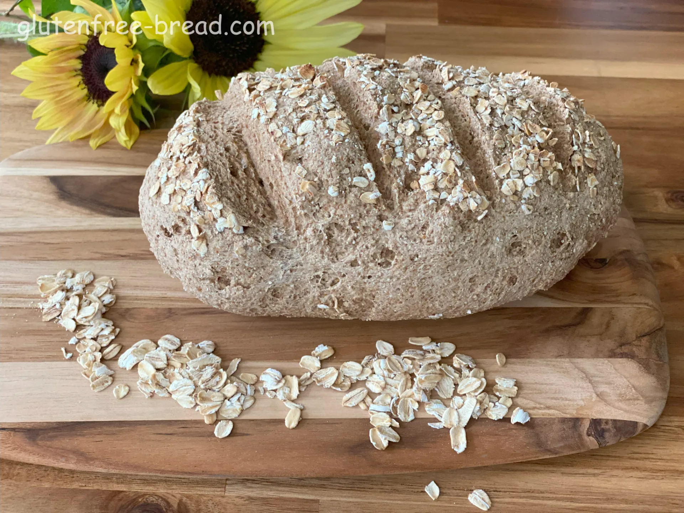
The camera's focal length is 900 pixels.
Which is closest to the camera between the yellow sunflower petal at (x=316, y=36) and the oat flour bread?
The oat flour bread
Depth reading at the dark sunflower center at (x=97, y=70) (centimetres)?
49.1 centimeters
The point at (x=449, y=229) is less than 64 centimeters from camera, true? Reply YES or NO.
YES
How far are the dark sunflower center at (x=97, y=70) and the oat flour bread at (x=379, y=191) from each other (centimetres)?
18.7 centimeters
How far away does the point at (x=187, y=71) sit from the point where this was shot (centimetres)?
48.5 centimeters
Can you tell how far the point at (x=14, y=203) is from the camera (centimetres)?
48.5 centimeters
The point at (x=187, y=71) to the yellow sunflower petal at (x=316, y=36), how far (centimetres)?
7.5 centimeters
